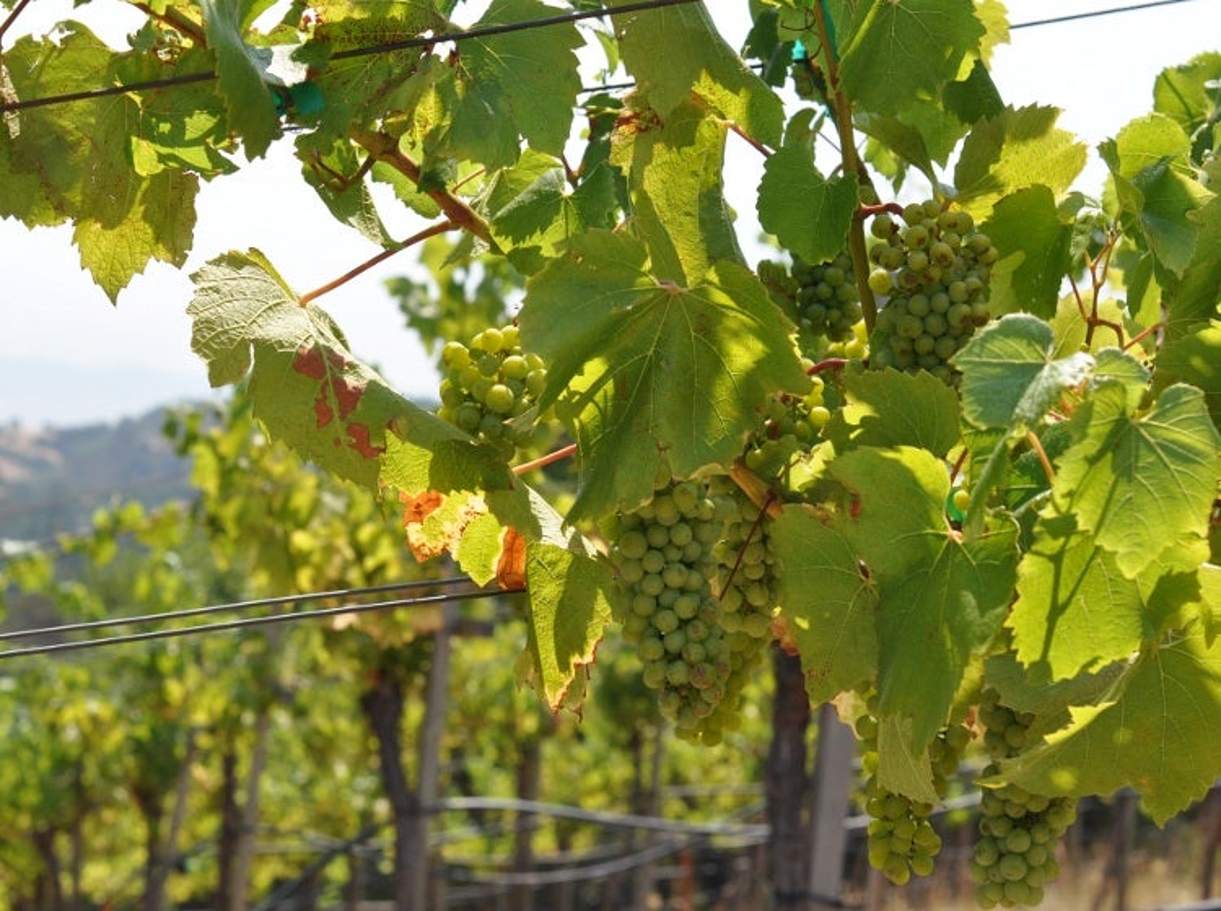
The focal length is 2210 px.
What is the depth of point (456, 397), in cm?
127.8
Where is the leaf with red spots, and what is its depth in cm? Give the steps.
Location: (295, 368)
Endpoints: (201, 270), (380, 472)
Apparent span = √((380 - 201)² + (472 - 270)²) = 270 px
Actual span ≈ 15.1 cm
Distance from the camera = focal length · actual span / apparent span = 2210 · 15.1 / 270 = 123.6 cm
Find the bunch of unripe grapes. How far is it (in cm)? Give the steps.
Location: (676, 604)
Endpoints: (660, 487), (695, 737)
Apparent span = √((695 - 660)² + (737 - 487)²) = 252 px
Actual span ≈ 14.2 cm
Distance from the camera = focal length · actual span / apparent span = 2210 · 14.2 / 252 = 124.5 cm
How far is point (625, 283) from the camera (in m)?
1.166
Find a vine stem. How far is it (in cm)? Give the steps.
Location: (375, 261)
Endpoints: (297, 303), (451, 222)
Apparent span = √((451 - 297)² + (303 - 222)²) = 174 px
Actual span ≈ 10.6 cm
Distance from the camera = focal length · actual span / apparent span = 2210 · 10.6 / 174 = 134.6 cm
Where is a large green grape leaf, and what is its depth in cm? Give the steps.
Location: (922, 581)
Endpoints: (899, 448), (945, 721)
Apparent span = √((945 - 899)² + (721 - 448)²) = 277 px
Actual span ≈ 14.3 cm
Distance from the camera = focal length · actual span / apparent span = 2210 · 14.3 / 277 = 114.1 cm
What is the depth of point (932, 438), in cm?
118.8
